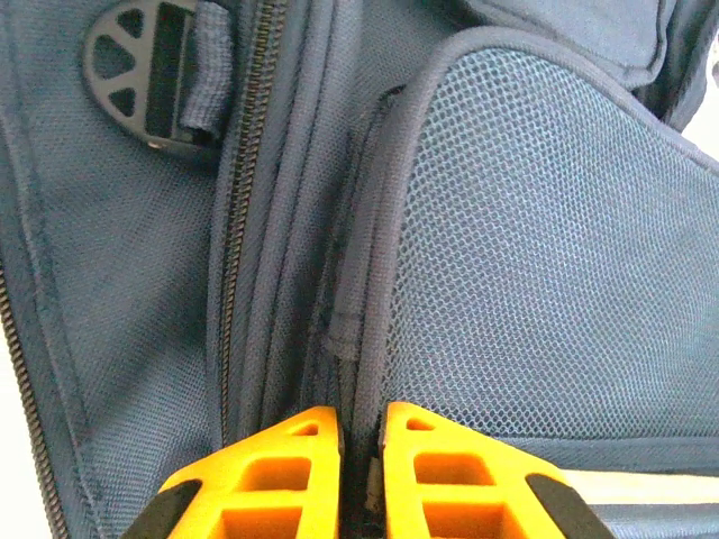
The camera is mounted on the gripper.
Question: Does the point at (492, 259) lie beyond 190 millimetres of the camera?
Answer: no

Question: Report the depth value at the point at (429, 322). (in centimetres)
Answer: 9.4 centimetres

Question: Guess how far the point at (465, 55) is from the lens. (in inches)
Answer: 3.6 inches

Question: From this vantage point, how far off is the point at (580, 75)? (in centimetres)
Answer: 10.7 centimetres

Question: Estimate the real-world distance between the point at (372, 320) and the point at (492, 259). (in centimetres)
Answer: 3.4 centimetres

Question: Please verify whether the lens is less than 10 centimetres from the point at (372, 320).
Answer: yes

